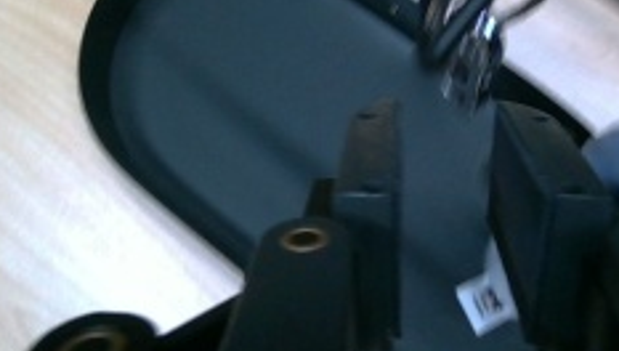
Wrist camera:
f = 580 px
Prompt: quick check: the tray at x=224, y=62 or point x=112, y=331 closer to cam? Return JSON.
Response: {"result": "point x=112, y=331"}

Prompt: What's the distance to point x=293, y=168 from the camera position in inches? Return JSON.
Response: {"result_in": 11.9}

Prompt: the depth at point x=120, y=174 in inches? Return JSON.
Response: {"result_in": 12.6}

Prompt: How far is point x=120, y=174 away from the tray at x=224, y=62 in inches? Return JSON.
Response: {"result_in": 3.1}

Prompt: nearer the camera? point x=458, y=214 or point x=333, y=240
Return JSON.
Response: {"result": "point x=333, y=240"}

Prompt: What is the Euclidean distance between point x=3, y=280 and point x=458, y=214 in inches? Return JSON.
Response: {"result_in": 9.1}

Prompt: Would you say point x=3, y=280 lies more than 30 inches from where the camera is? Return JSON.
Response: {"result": false}

